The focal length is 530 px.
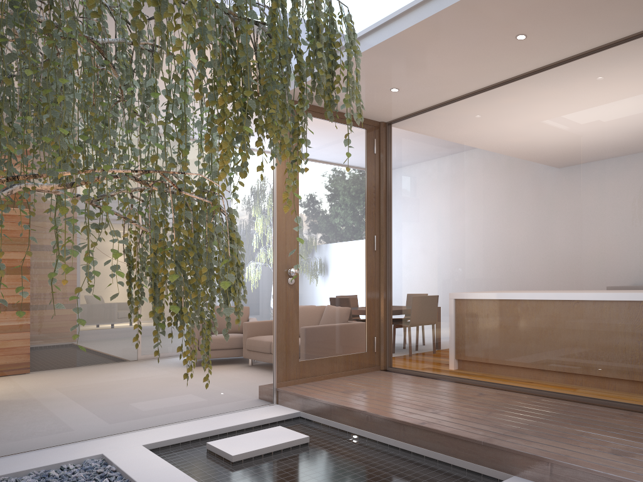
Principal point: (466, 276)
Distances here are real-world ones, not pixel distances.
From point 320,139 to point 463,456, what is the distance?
10.5 feet

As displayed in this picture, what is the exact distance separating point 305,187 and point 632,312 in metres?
2.98

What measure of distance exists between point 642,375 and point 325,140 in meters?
3.40

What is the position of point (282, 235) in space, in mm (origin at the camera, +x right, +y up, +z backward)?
(-1596, 348, -4481)

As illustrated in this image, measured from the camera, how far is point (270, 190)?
4417 millimetres

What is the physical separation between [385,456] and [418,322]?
1854mm

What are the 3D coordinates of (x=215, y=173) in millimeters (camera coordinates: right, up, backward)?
(-728, 292, -1495)

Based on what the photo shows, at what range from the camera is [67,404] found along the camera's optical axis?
3.41m

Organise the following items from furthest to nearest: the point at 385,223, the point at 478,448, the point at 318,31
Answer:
the point at 385,223 → the point at 478,448 → the point at 318,31

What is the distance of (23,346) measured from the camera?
3253 mm

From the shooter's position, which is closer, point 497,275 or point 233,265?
point 233,265

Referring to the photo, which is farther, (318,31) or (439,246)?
(439,246)

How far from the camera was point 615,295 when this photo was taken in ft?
11.7

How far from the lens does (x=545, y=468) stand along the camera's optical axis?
2568 mm

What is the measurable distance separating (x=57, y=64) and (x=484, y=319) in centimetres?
345

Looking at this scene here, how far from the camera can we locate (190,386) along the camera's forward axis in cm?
395

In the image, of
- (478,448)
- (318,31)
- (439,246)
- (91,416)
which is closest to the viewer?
(318,31)

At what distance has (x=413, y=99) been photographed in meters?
4.61

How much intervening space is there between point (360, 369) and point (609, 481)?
3177 mm

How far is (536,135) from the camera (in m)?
4.01

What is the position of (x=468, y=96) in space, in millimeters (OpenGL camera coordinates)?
(-41, 1531, -4496)

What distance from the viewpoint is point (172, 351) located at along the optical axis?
386 cm

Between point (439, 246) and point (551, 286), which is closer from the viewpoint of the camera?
point (551, 286)
